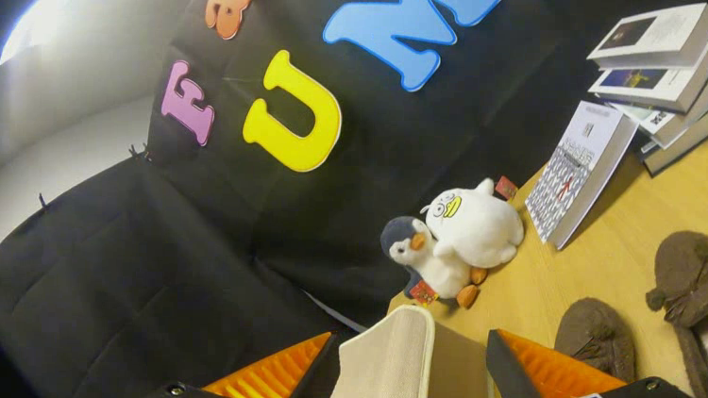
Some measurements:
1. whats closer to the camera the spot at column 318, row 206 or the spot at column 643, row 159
The spot at column 643, row 159 is nearer.
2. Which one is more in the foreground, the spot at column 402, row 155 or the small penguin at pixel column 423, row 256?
The small penguin at pixel column 423, row 256.
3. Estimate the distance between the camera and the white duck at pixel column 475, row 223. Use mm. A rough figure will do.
Roughly 511 millimeters.
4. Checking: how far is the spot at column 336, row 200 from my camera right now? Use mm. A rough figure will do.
Depth: 884 millimeters.
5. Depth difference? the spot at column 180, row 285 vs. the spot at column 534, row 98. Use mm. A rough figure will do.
About 351 millimeters.
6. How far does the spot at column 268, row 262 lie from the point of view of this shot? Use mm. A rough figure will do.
Depth: 1140 millimeters.
